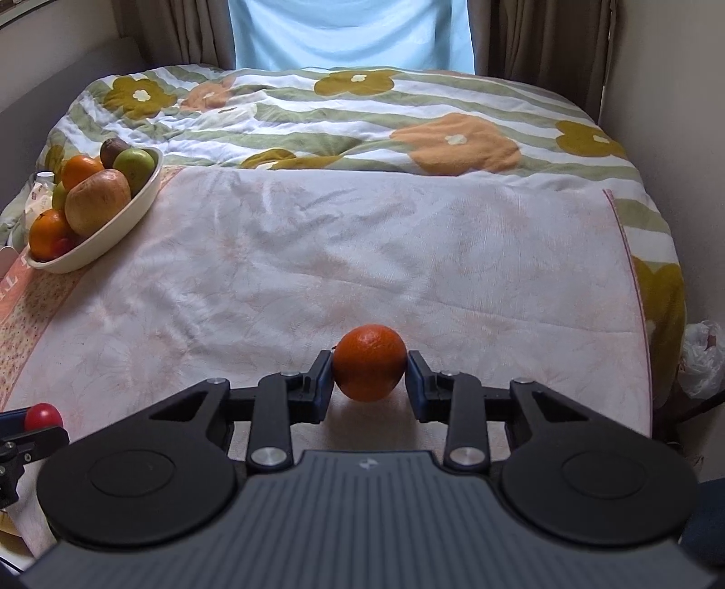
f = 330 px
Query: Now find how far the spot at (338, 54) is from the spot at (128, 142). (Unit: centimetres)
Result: 99.2cm
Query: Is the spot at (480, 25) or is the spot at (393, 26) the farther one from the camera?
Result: the spot at (393, 26)
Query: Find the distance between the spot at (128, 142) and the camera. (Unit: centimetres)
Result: 88.6cm
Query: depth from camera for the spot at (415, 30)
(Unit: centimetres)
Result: 117.0cm
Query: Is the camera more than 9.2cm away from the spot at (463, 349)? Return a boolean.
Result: true
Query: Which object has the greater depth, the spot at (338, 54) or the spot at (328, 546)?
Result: the spot at (338, 54)
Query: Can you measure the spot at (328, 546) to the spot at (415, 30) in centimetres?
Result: 160.9cm
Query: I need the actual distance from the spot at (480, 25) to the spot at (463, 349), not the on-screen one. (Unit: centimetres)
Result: 137.3cm
